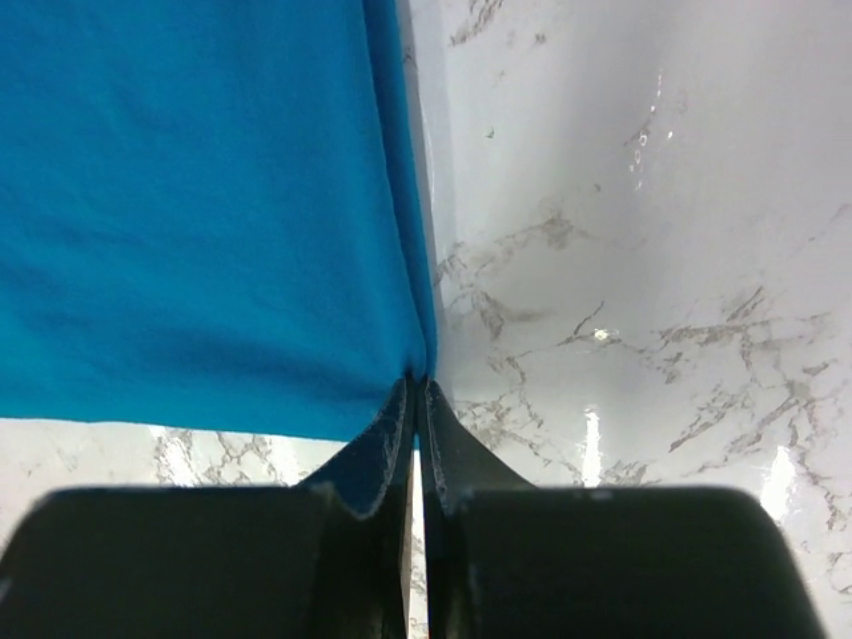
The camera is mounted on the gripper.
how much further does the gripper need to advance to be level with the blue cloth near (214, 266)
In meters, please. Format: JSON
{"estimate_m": 0.022}
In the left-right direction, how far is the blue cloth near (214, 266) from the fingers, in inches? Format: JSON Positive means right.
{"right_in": -2.2}
